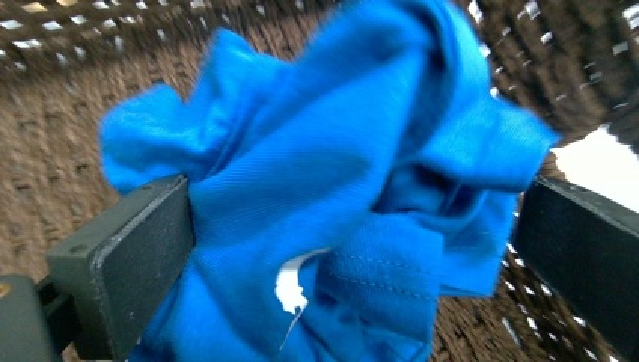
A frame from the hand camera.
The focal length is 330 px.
[INFO] more distant: the spot at pixel (580, 62) or the spot at pixel (175, 205): The spot at pixel (580, 62)
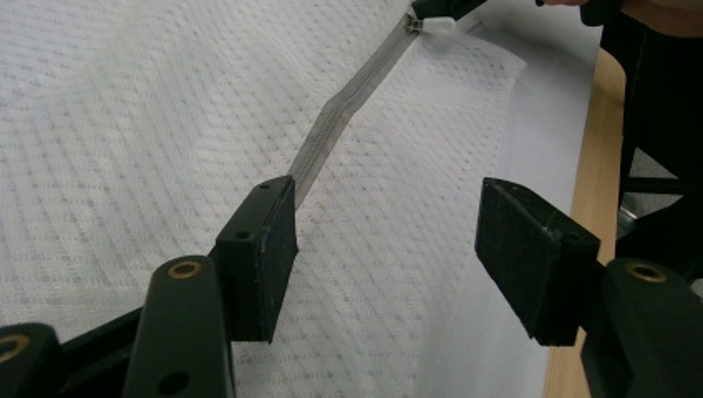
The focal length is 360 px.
[INFO] more distant: the spot at pixel (557, 168) or the spot at pixel (373, 357): The spot at pixel (557, 168)
